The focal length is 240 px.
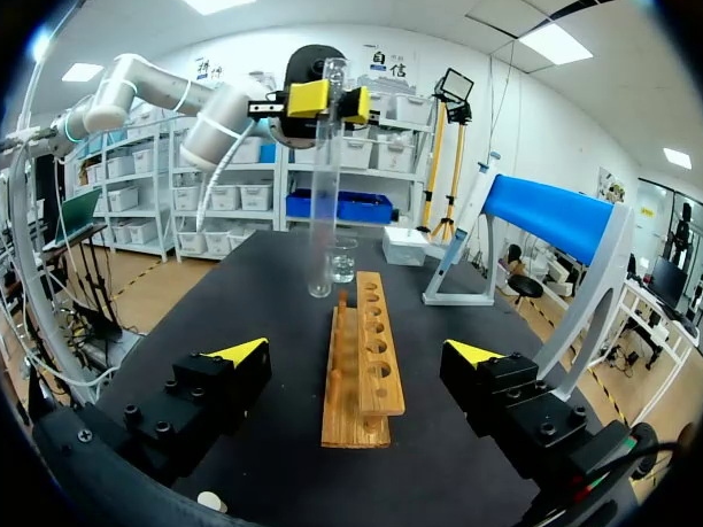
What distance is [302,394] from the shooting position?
25.3 cm

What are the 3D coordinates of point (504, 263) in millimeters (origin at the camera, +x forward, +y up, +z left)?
(2143, -6, -1577)

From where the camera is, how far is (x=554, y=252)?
2.389 meters

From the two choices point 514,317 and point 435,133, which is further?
point 435,133

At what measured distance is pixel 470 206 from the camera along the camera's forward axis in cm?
34.9

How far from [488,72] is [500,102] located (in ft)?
1.259

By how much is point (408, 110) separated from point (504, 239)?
1.839 meters

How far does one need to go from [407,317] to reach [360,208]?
4.975 feet

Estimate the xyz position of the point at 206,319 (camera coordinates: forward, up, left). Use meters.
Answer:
(0.349, -0.096, 0.246)

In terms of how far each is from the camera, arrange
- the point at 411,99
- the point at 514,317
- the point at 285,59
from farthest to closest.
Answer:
the point at 285,59
the point at 411,99
the point at 514,317

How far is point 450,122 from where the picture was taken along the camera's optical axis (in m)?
1.781

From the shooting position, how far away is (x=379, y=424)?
0.195 meters

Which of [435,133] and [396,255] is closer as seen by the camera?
[396,255]

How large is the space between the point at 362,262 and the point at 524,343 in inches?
16.81

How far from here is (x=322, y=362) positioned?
0.307 meters

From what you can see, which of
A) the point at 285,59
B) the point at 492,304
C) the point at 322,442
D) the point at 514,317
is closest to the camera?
the point at 322,442

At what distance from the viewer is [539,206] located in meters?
0.225

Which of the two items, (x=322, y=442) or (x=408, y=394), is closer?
(x=322, y=442)

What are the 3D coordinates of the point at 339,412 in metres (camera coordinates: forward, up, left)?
(0.220, -0.157, 0.014)

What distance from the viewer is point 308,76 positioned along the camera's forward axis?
0.197 metres

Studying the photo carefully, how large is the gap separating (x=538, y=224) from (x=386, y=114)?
6.058 feet

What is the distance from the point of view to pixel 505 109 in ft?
6.296

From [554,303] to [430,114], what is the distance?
2.303 meters
